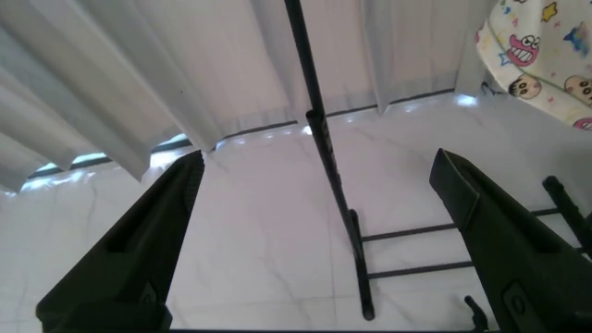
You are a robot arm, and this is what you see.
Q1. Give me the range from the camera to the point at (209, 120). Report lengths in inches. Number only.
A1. 61.8

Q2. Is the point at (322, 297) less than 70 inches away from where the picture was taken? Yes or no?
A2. Yes.

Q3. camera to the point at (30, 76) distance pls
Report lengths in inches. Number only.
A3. 44.9

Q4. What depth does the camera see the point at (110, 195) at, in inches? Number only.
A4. 63.3

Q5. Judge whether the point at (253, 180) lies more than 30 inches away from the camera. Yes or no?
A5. Yes.

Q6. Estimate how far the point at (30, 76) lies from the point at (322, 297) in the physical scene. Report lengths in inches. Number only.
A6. 54.3

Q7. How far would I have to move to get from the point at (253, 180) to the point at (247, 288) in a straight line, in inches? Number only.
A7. 19.6

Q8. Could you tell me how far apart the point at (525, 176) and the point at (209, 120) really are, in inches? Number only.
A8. 56.0

